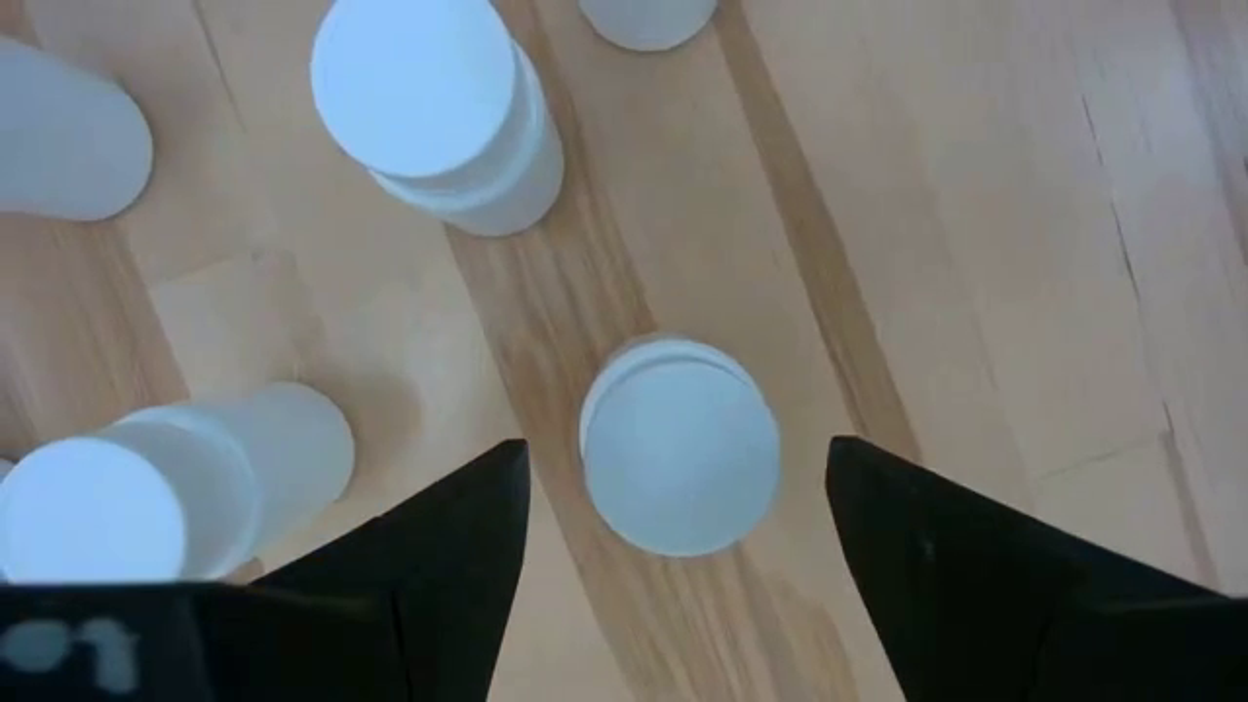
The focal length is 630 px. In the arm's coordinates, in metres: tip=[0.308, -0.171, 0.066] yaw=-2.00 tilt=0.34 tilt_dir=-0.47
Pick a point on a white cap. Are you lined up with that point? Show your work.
White cap: pixel (677, 422)
Where the gripper would land: (686, 466)
Offset right in the picture: about -0.002 m
Offset up in the picture: about 0.008 m
Picture right, in the arm's axes = (cos(yaw), sin(yaw)) = (cos(-2.00), sin(-2.00)) = (-0.416, -0.909)
Picture up, in the arm's axes = (-sin(yaw), cos(yaw)) = (0.909, -0.416)
Move = offset right * picture right + offset up * picture up = -0.002 * (-0.416, -0.909) + 0.008 * (0.909, -0.416) = (0.008, -0.002) m
Target = tip + move = (0.308, -0.171) + (0.008, -0.002) = (0.316, -0.173) m
Length of the move = sqrt(0.008^2 + (-0.002)^2) = 0.008 m
Lined up (within 0.02 m)? 0.008 < 0.02, so yes
